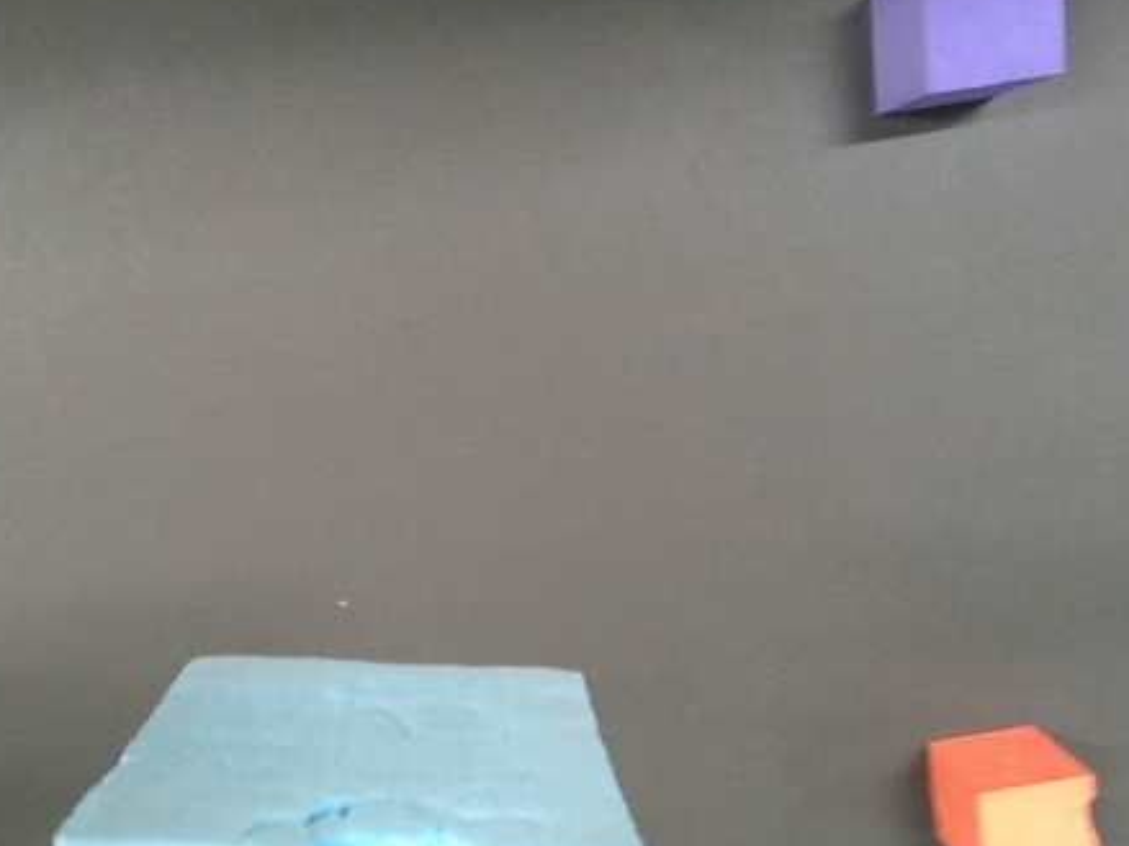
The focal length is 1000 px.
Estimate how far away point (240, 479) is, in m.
0.566
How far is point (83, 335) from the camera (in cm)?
55.2
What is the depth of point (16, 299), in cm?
55.0
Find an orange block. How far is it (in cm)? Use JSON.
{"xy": [1011, 808], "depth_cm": 52.3}
